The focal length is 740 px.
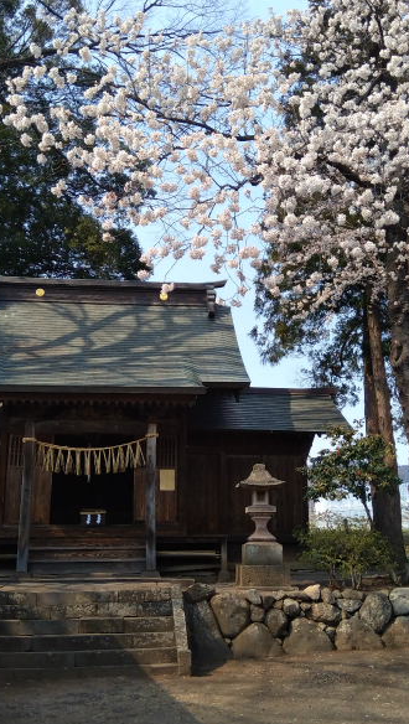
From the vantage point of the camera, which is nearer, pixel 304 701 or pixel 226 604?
pixel 304 701

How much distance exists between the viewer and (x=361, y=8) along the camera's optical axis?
39.3 feet

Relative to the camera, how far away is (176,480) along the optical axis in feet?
43.3

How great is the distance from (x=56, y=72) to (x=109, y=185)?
976cm

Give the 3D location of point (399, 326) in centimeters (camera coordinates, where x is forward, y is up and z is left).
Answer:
(1191, 57, -314)

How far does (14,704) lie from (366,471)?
6162 millimetres

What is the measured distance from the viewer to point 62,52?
11.3 m

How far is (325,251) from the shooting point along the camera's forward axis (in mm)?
12557

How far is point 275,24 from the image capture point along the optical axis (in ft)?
38.8

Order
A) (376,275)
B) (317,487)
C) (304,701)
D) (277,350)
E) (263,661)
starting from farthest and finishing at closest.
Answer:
1. (277,350)
2. (376,275)
3. (317,487)
4. (263,661)
5. (304,701)

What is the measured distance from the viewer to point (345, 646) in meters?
10.2

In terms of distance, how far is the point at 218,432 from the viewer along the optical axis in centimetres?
1458

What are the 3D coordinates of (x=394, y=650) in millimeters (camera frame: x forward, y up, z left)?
(10057, -3949, -2606)

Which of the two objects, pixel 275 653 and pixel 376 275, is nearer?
pixel 275 653

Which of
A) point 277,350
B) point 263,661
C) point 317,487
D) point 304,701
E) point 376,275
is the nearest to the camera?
point 304,701

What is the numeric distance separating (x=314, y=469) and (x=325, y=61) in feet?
23.4

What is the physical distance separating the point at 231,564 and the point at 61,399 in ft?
15.3

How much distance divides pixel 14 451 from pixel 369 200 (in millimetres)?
7352

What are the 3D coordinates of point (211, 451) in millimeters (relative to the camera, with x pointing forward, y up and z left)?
(14649, -1785, -135)

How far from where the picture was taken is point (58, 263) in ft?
70.0

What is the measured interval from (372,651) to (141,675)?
3285 mm

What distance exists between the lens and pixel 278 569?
11.0m

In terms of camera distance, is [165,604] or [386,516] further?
[386,516]
